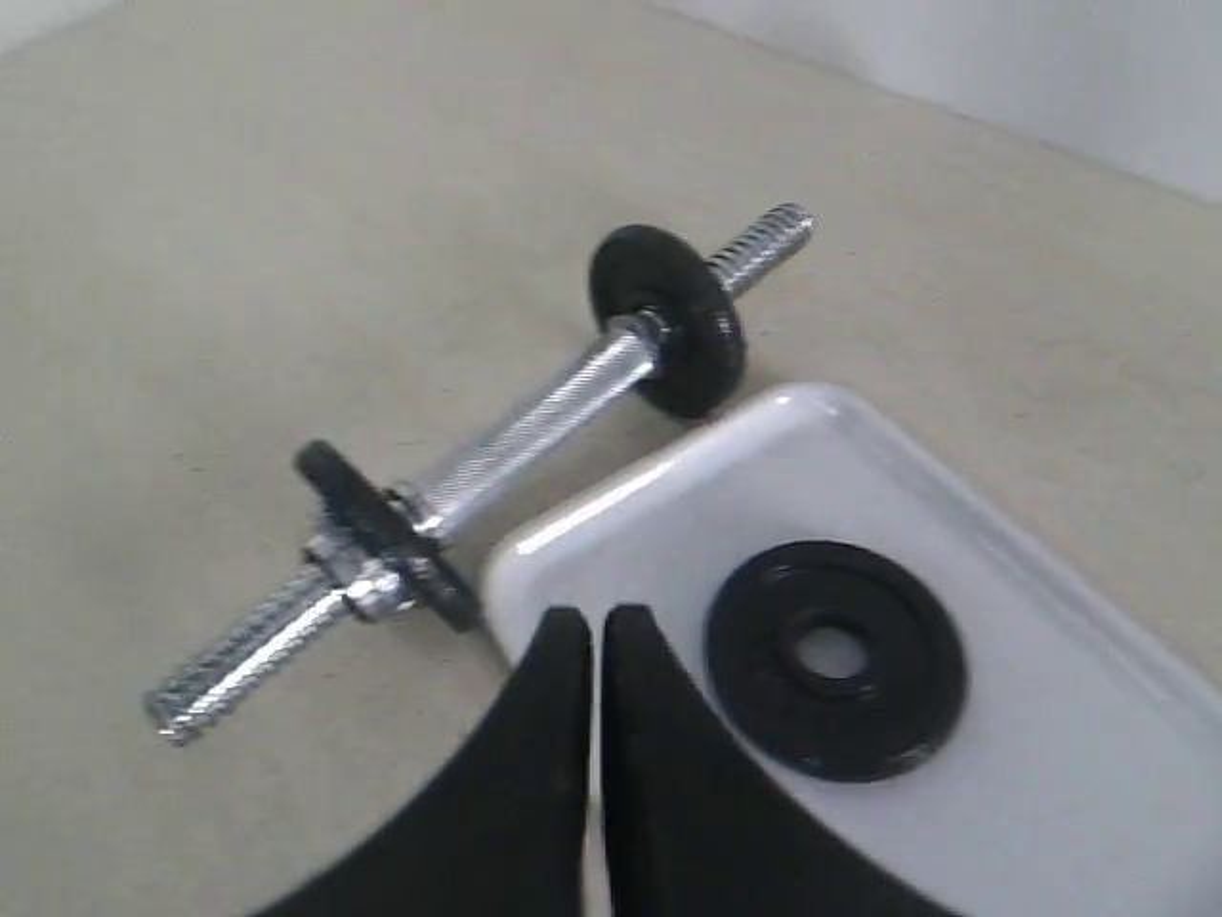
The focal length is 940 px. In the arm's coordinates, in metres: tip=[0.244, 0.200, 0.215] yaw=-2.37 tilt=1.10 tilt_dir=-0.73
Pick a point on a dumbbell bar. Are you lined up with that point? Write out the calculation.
Dumbbell bar: pixel (673, 344)
Where the gripper would land, going straight down: below the picture
Gap right in the picture ~ 0.011 m
Gap up in the picture ~ 0.245 m
Picture right, in the arm's axes = (cos(yaw), sin(yaw)) = (cos(-2.37), sin(-2.37)) = (-0.717, -0.697)
Picture up, in the arm's axes = (-sin(yaw), cos(yaw)) = (0.697, -0.717)
Move = gap right * picture right + gap up * picture up = 0.011 * (-0.717, -0.697) + 0.245 * (0.697, -0.717) = (0.163, -0.183) m
Target = tip + move = (0.244, 0.200) + (0.163, -0.183) = (0.407, 0.017) m
Distance to move = sqrt(0.163**2 + (-0.183)**2) = 0.245 m
Lined up (within 0.02 m)? 0.245 >= 0.02, so no
